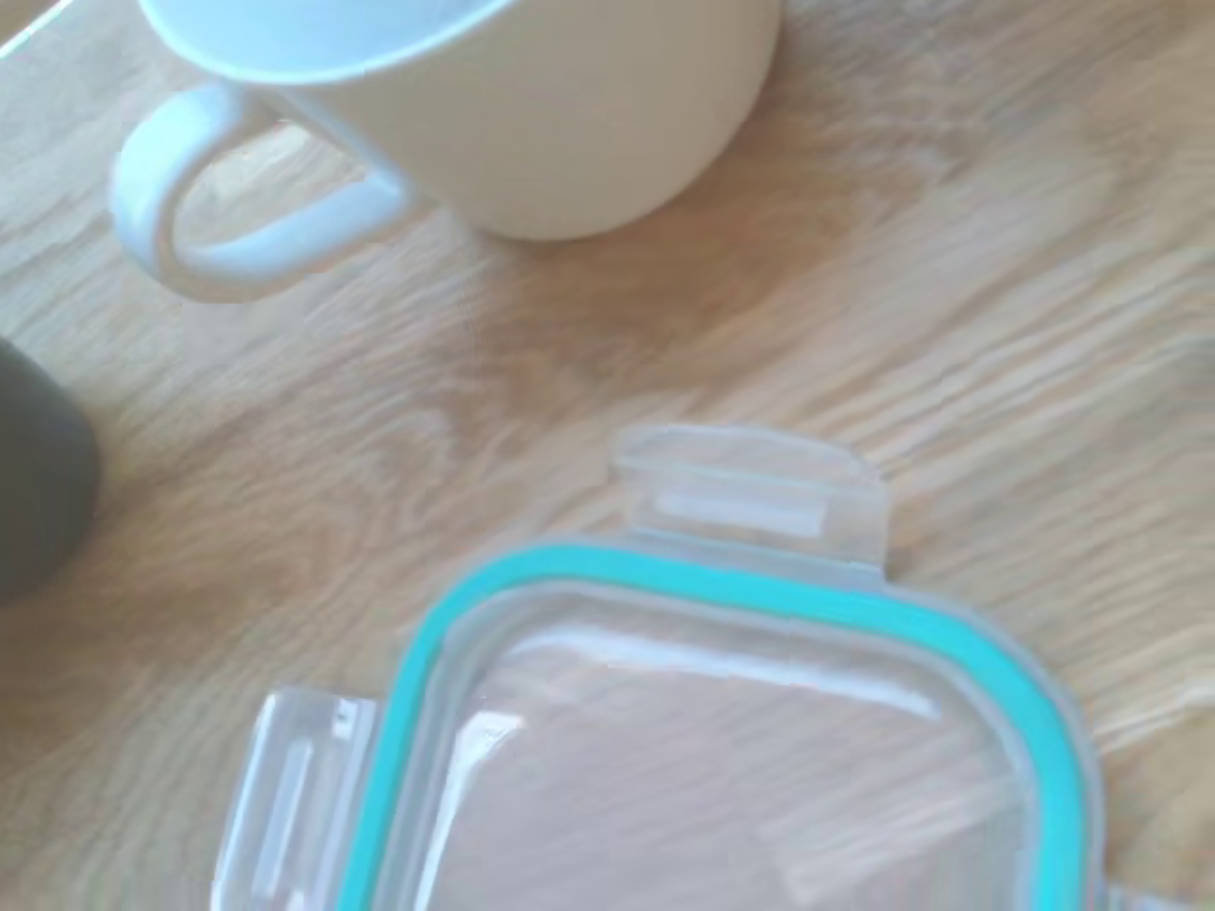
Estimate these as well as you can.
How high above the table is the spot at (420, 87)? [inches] ~3.0 inches
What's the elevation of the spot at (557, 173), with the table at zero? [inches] ~1.4 inches
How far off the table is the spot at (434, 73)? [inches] ~3.0 inches
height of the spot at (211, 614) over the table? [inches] ~0.0 inches
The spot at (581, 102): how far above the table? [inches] ~2.0 inches
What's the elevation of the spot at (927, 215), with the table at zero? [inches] ~0.0 inches
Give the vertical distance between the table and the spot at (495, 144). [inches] ~2.1 inches
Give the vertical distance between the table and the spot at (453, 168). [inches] ~1.9 inches
